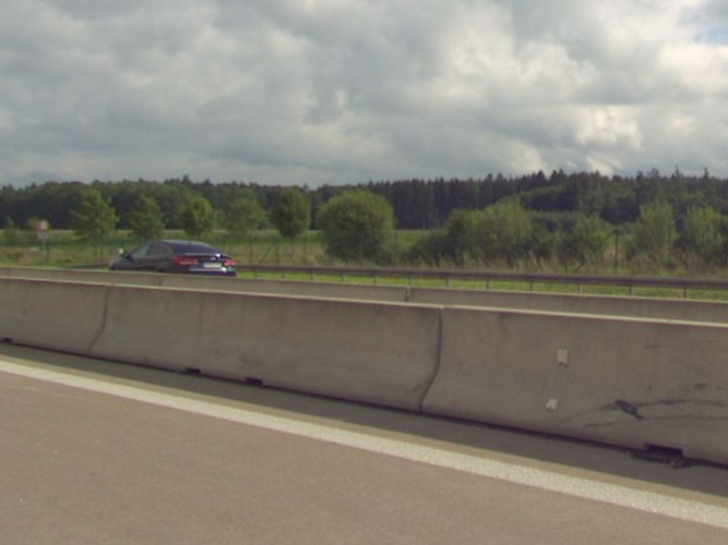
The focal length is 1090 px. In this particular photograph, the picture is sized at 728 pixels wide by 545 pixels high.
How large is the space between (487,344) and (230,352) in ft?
11.9

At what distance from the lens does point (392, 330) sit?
30.0 feet

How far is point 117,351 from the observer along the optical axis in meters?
12.8

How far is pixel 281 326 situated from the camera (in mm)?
10436

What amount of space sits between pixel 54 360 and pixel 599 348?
7.93m

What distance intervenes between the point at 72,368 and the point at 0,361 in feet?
4.87

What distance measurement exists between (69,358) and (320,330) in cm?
478

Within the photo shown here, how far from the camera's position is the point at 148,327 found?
41.3 ft

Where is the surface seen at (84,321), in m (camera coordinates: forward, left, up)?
(13.86, 3.14, -0.52)

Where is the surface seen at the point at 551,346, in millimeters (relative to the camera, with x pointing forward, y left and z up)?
(7632, -1332, -510)

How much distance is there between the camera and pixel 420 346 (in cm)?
883

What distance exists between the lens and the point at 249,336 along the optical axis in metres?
10.9

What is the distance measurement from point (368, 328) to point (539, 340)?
79.3 inches

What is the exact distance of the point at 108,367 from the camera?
12.7 m

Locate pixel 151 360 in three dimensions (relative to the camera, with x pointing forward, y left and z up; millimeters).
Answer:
(12124, 2101, -869)

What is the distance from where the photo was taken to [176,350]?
39.0 ft

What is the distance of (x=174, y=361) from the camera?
1182cm
